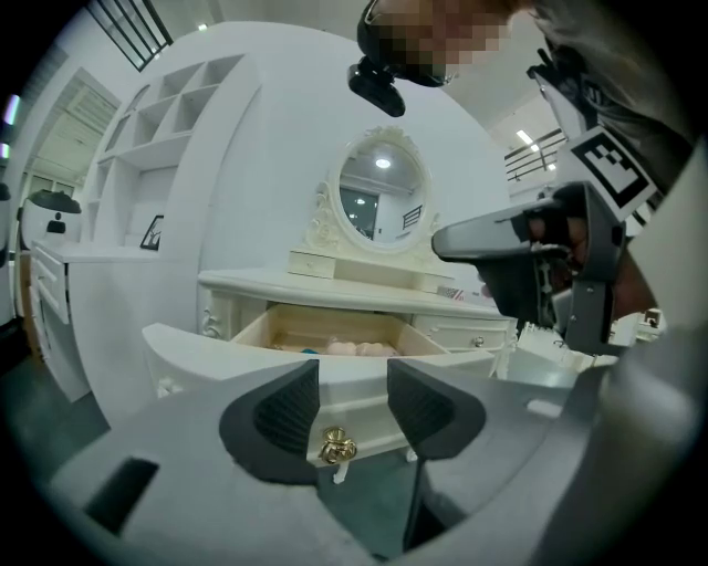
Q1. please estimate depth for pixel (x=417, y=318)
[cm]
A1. 37.6 cm

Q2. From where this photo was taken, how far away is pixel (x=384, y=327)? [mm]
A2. 421 mm

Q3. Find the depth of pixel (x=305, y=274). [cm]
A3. 58.2 cm

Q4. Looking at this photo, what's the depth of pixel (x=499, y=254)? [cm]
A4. 9.4 cm

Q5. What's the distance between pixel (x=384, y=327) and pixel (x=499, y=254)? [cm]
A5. 35.5 cm

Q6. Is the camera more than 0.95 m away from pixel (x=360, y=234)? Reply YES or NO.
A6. NO

